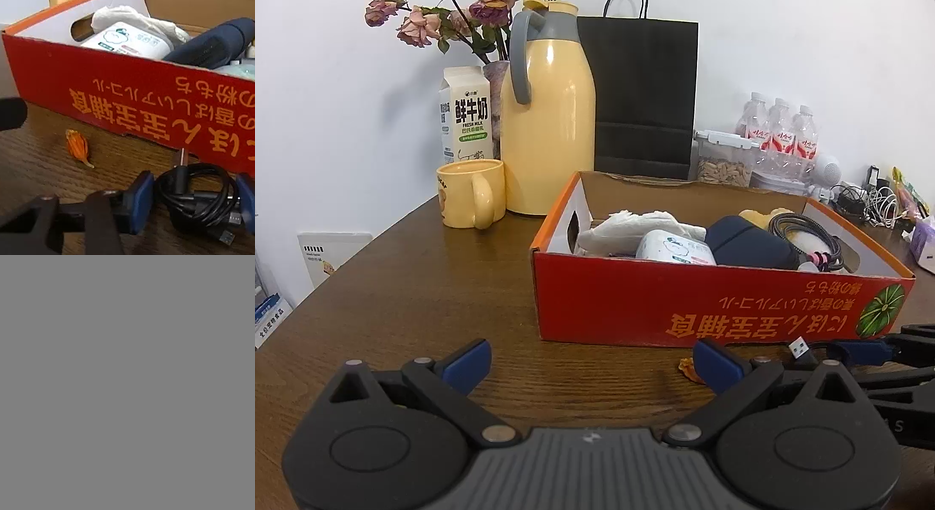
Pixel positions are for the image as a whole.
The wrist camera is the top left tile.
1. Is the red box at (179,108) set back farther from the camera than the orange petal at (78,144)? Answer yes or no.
no
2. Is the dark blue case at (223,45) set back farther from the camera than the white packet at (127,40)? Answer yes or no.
no
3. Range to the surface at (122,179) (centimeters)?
The z-distance from the camera to the surface at (122,179) is 18.7cm.
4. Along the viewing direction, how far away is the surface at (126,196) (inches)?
The surface at (126,196) sits 4.1in from the camera.
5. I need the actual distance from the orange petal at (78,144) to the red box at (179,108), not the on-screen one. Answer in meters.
distance from the orange petal at (78,144) to the red box at (179,108) is roughly 0.078m
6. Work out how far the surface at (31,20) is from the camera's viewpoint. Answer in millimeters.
The depth of the surface at (31,20) is 264mm.
